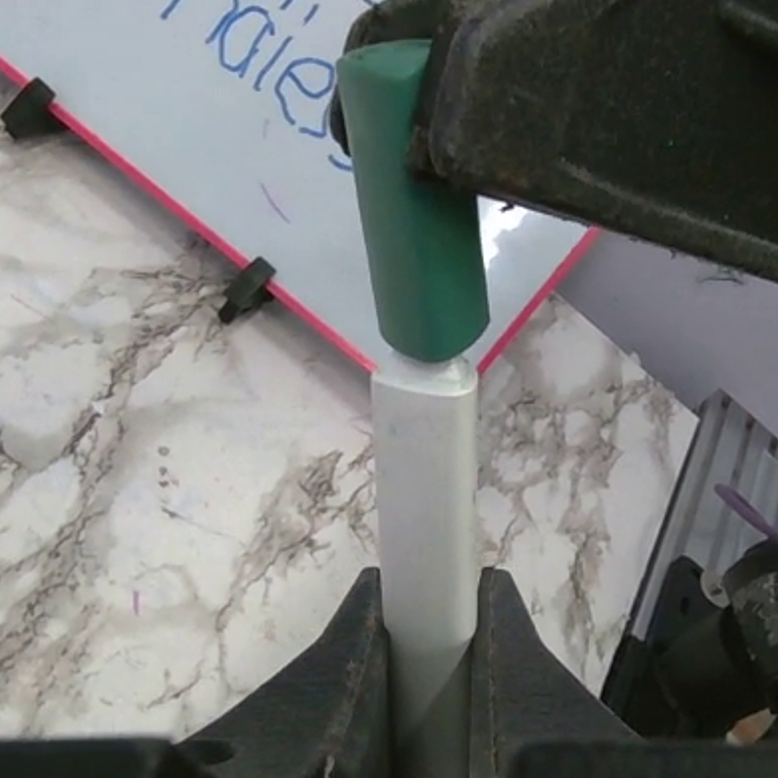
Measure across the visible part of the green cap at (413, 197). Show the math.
Actual span ≈ 3.3 cm
Edges: (382, 44), (447, 360)
Apparent span = √((447 − 382)² + (360 − 44)²) = 323 px
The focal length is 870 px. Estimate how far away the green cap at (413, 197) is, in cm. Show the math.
Depth = focal length × actual span ÷ apparent span = 870 × 3.3 ÷ 323 = 8.9 cm
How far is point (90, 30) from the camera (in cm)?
47.6
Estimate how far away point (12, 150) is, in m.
0.478
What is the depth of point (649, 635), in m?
0.552
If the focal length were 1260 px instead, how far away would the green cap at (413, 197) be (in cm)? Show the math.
Depth = focal length × actual span ÷ apparent span = 1260 × 3.3 ÷ 323 = 12.9 cm
